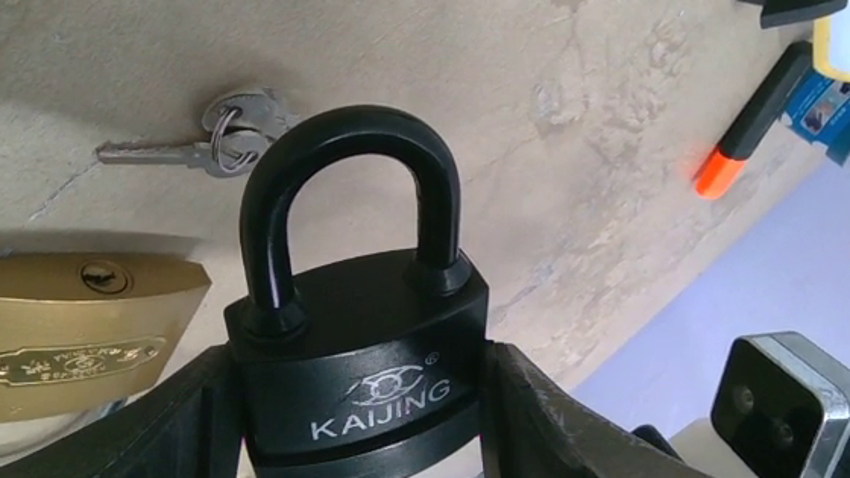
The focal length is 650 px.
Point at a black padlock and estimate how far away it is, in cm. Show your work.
Location: (357, 333)
Edge pixels: (227, 322), (481, 279)
Apparent size = sqrt((481 - 227)**2 + (322 - 279)**2) = 258 px
Physical size ~ 5.1 cm
Depth = focal length * physical size / apparent size = 650 * 5.1 / 258 = 12.8 cm
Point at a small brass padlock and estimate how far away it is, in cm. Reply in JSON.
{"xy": [58, 325], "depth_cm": 16.5}
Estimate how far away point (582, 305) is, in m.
0.492
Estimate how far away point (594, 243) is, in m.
0.407
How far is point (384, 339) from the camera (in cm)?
12.1
